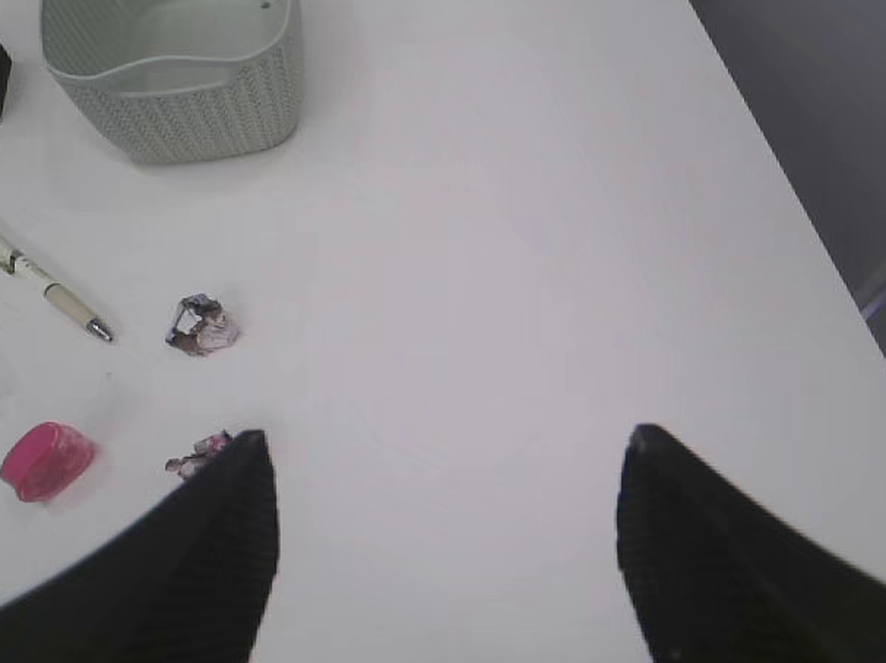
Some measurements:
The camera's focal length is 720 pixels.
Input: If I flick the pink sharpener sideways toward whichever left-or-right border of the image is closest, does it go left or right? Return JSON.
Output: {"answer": "left"}
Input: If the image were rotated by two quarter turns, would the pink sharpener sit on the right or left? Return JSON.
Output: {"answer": "right"}
